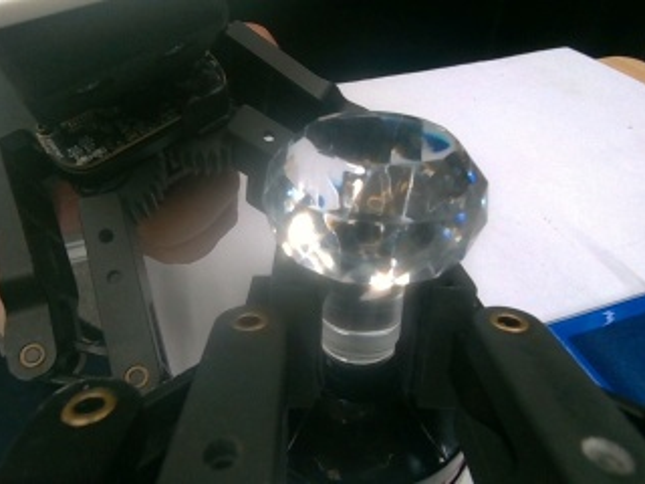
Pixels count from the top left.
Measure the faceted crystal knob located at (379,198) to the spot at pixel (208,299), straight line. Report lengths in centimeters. 18.6
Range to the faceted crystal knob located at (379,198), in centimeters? 6.9
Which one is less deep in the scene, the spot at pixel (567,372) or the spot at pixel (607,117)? spot at pixel (567,372)
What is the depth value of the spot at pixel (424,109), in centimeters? 39.1
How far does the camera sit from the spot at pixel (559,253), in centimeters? 26.1
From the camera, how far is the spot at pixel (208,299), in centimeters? 23.7
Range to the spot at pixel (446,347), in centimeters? 8.1
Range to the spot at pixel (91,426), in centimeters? 5.2
